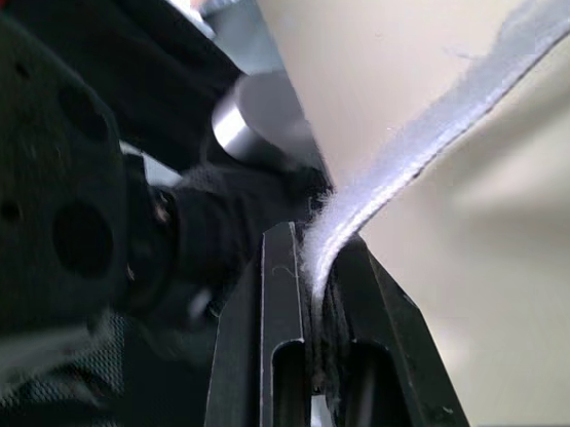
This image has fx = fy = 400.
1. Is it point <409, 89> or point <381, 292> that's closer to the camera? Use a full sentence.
In the comparison between point <409, 89> and point <381, 292>, the closer to the camera is point <381, 292>.
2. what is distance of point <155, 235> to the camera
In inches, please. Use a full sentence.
The camera is separated from point <155, 235> by 7.6 in.
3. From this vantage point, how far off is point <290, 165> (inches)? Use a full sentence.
The depth of point <290, 165> is 12.1 in.
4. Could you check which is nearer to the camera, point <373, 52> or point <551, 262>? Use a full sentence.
For point <373, 52> versus point <551, 262>, closer to the camera is point <551, 262>.
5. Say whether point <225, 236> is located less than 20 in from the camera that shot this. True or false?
true
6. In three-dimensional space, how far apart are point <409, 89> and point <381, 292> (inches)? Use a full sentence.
Taking depth into account, point <409, 89> and point <381, 292> are 2.7 in apart.
